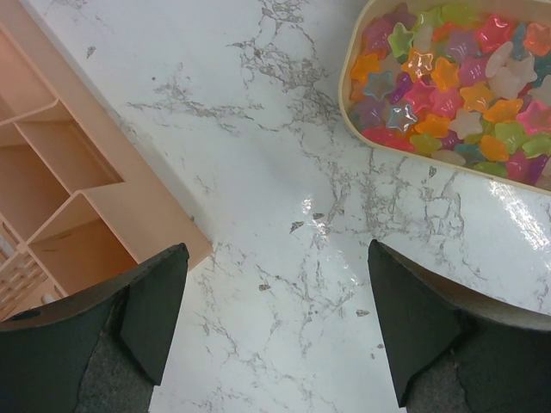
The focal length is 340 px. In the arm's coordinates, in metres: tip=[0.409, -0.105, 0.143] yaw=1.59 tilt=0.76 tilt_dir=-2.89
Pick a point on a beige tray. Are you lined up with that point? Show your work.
Beige tray: pixel (52, 155)
Going straight down, the gripper lands at: (313, 207)
Gap right in the picture ~ -0.188 m
Gap up in the picture ~ 0.044 m
Picture right, in the arm's axes = (cos(yaw), sin(yaw)) = (cos(1.59), sin(1.59)) = (-0.019, 1.000)
Picture up, in the arm's axes = (-sin(yaw), cos(yaw)) = (-1.000, -0.019)
Move = gap right * picture right + gap up * picture up = -0.188 * (-0.019, 1.000) + 0.044 * (-1.000, -0.019) = (-0.040, -0.189) m
Target = tip + move = (0.409, -0.105) + (-0.040, -0.189) = (0.369, -0.294) m
Distance to move = sqrt((-0.040)**2 + (-0.189)**2) = 0.193 m
Lined up (within 0.02 m)? 0.193 >= 0.02, so no
